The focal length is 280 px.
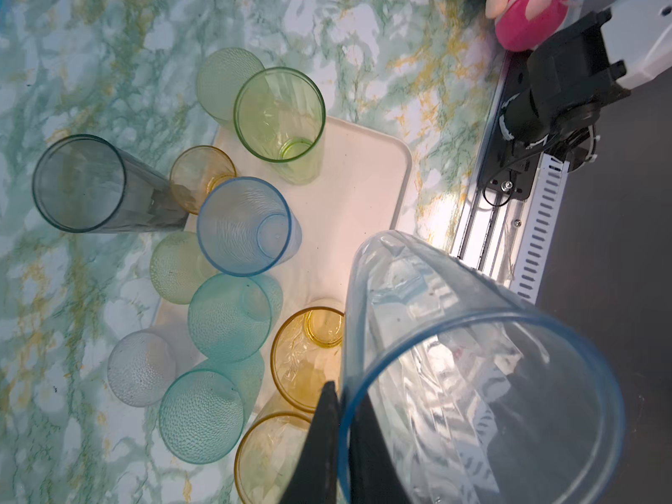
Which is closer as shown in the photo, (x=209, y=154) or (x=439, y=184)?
(x=209, y=154)

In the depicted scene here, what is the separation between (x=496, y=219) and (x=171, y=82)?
19.45 inches

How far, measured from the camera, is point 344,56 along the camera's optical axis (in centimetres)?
39.1

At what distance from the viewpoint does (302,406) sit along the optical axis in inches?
9.60

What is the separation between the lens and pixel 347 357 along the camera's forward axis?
0.096 meters

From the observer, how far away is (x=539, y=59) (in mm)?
271

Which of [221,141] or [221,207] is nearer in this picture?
[221,207]

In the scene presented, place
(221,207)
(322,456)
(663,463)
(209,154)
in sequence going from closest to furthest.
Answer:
1. (322,456)
2. (221,207)
3. (209,154)
4. (663,463)

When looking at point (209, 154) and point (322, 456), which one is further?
point (209, 154)

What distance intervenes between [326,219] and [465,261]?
19.9 centimetres

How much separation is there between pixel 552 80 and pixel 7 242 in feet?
2.249

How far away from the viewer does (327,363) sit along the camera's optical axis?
385 mm

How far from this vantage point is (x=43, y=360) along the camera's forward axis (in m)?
0.391

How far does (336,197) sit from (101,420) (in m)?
0.412

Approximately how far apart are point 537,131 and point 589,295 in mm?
222

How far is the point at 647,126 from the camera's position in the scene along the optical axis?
1.250ft

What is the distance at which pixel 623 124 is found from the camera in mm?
382

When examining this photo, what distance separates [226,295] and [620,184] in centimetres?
52.9

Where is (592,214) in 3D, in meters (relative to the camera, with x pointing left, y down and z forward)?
(-0.358, -0.048, 0.381)

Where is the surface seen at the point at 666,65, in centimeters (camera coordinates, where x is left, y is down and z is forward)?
(-27.0, -14.2, 21.3)

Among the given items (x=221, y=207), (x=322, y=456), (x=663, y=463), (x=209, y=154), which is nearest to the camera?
(x=322, y=456)

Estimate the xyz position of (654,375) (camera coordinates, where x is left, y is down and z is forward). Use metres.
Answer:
(-0.427, 0.155, 0.376)

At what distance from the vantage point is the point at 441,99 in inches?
15.31
